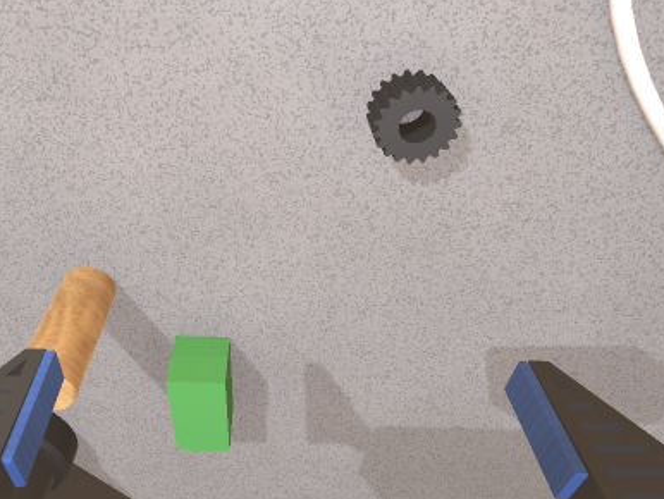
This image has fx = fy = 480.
As far as I can tell, the cylinder seen at <76, 326> is 0.201 meters from the camera.
Of the gear seen at <418, 129> and the block seen at <202, 393>, the one nearer the lens is the gear.
The point at <339, 147> lies at roughly 0.198 meters from the camera.
Seen from the camera, the point at <621, 403> lies at a depth of 0.327 meters.
Measured point to point, the gear seen at <418, 129> and the cylinder seen at <76, 326> are 0.164 meters apart.
The point at <348, 386> is at a depth of 0.302 meters.
